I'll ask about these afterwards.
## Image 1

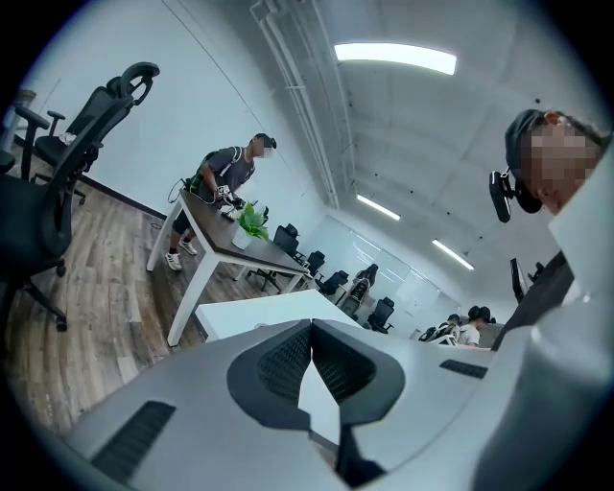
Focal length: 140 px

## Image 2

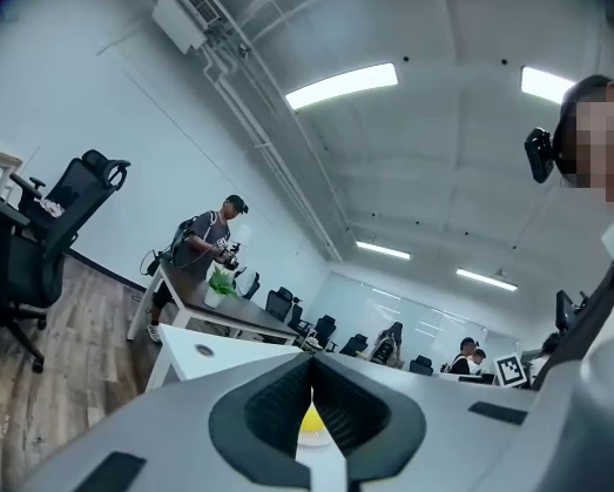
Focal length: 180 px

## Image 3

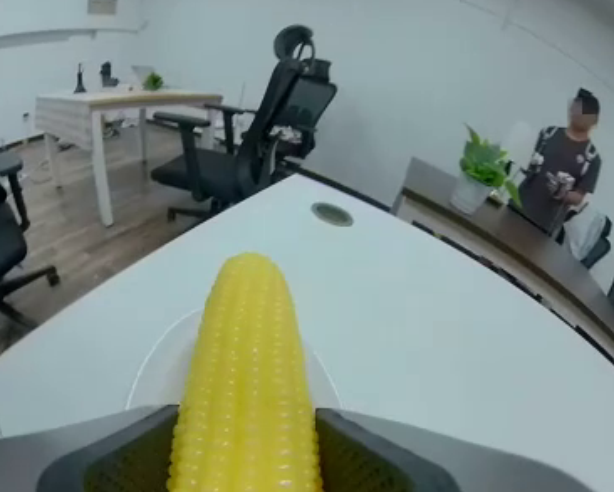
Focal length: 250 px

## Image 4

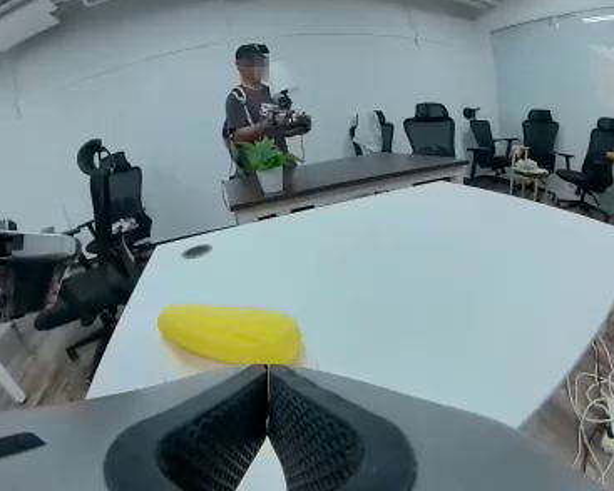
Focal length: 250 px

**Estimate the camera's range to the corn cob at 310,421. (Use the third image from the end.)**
0.31 m

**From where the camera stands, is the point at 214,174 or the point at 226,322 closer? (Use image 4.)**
The point at 226,322

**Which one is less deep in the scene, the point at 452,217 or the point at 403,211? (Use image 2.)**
The point at 452,217

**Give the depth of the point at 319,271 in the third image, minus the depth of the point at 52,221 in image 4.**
-1.94 m

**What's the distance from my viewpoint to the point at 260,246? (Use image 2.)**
3.51 m

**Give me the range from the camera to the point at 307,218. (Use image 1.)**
4.67 m

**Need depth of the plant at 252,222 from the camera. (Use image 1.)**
0.71 m

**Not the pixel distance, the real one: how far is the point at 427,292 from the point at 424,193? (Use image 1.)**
2.77 m

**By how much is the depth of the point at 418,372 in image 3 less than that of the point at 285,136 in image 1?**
2.27 m

